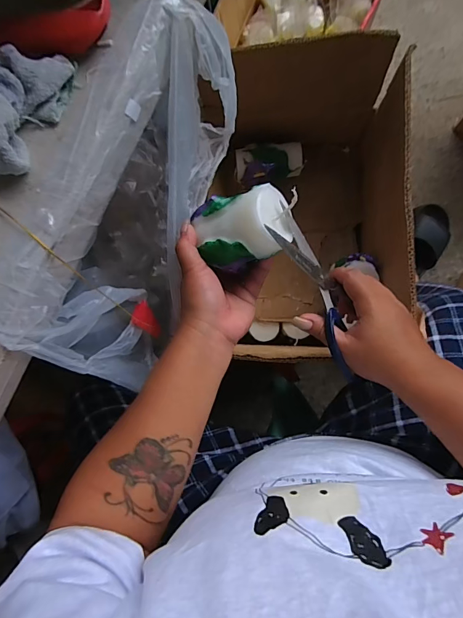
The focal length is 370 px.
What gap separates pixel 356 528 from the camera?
212 mm

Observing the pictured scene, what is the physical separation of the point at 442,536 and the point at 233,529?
0.108 metres

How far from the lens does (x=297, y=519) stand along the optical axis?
0.710 ft

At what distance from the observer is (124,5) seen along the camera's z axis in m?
0.303

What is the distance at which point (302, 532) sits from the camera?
0.207 metres

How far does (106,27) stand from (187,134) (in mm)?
107

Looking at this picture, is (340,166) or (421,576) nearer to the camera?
(421,576)

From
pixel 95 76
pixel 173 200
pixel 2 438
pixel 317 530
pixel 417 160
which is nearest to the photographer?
pixel 317 530

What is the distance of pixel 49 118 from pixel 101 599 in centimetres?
33.4

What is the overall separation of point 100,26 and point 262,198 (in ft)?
0.595

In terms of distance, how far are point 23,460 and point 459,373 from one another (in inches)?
26.60

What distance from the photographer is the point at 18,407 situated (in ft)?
2.147

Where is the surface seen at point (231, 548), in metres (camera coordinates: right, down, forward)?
(0.000, 0.129, 0.200)

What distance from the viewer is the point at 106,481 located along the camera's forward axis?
0.297 m

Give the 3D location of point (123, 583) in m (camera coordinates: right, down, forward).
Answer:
(-0.066, 0.167, 0.220)

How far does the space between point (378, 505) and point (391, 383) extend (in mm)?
142

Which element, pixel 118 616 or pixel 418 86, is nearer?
pixel 118 616

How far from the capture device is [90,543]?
243mm

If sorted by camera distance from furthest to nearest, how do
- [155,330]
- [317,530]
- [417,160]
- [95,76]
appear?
[417,160] → [155,330] → [95,76] → [317,530]

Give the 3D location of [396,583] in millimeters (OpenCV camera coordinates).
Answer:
(79, 132, 183)

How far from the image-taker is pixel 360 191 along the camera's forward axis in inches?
25.41

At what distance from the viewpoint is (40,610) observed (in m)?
0.180

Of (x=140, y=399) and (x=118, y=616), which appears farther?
(x=140, y=399)
